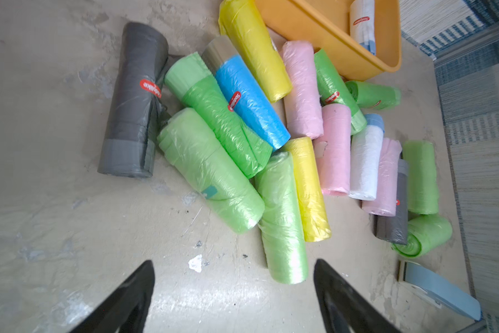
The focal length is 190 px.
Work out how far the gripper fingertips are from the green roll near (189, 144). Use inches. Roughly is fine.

5 in in a straight line.

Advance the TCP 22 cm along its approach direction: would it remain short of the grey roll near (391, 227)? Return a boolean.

False

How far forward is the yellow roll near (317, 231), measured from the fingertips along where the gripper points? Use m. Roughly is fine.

The yellow roll near (317, 231) is 0.11 m ahead.

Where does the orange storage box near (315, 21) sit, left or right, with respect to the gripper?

My answer: right.

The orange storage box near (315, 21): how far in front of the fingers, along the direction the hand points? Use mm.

Estimated 257 mm.

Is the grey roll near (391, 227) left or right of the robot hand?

Right, as far as I can tell.

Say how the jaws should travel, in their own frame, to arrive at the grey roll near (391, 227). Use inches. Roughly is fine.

In the end effector's frame, the offset from the fingertips to the grey roll near (391, 227) is 11 in to the right, 6 in down and 7 in forward.

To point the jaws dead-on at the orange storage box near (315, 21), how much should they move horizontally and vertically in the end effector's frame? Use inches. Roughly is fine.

It's 4 in to the right and 5 in up.

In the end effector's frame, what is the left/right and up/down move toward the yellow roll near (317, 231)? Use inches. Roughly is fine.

To line the gripper up with the yellow roll near (317, 231) in its own frame, it should move 4 in to the right and 4 in down.

